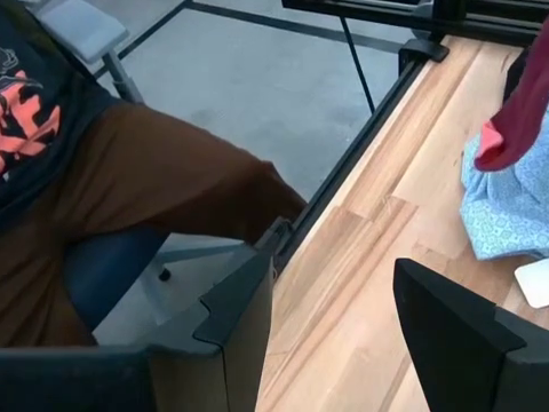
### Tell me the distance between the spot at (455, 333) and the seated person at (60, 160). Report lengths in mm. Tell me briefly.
Best guess: 715 mm.

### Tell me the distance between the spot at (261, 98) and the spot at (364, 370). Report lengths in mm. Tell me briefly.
Best guess: 1483 mm.

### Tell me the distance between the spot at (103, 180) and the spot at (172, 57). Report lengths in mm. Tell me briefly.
Best guess: 1559 mm.

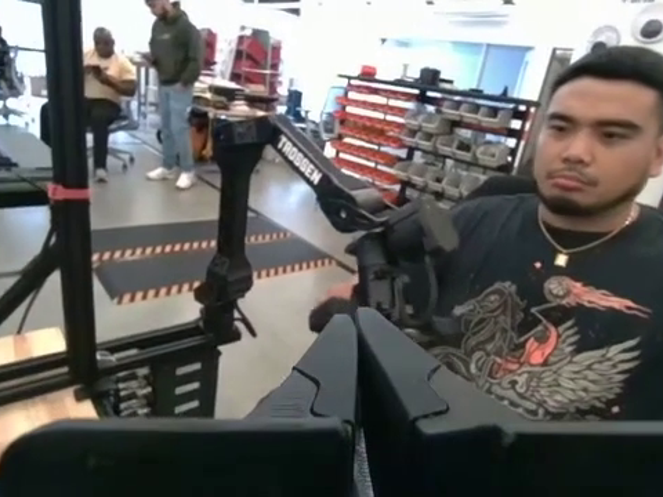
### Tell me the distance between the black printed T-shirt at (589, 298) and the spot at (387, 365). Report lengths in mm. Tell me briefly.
Best guess: 601 mm.

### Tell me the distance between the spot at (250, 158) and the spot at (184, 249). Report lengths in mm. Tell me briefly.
Best guess: 2390 mm.

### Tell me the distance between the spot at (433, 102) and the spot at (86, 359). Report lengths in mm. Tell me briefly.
Best guess: 3423 mm.

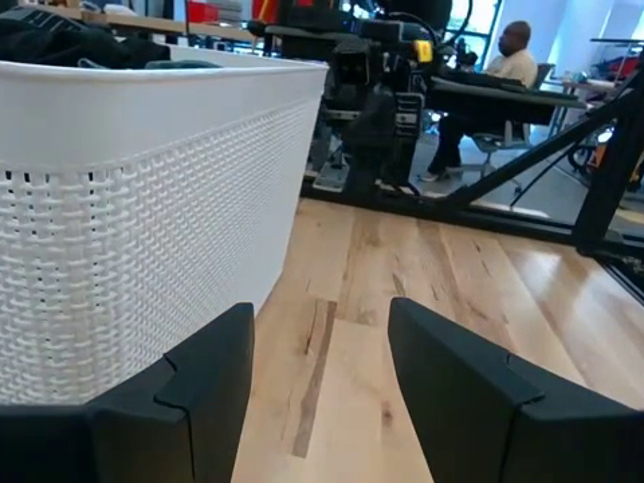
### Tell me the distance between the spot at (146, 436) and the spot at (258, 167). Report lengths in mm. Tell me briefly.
Best guess: 218 mm.

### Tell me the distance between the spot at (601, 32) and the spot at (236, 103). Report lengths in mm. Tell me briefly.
Best guess: 4907 mm.

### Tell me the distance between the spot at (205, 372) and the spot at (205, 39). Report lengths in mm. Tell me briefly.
Best guess: 2436 mm.

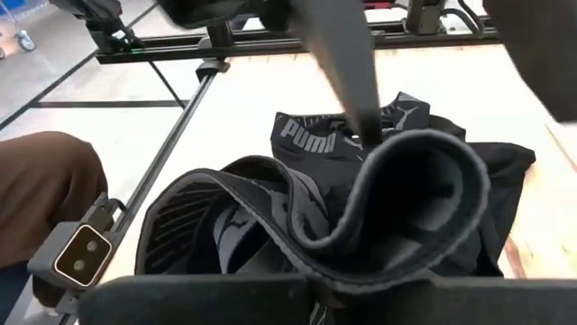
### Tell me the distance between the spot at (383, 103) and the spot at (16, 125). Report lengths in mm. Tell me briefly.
Best guess: 2321 mm.

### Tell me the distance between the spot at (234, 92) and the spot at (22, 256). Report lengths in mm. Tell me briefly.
Best guess: 504 mm.

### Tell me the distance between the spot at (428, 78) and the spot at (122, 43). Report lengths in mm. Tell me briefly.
Best guess: 585 mm.

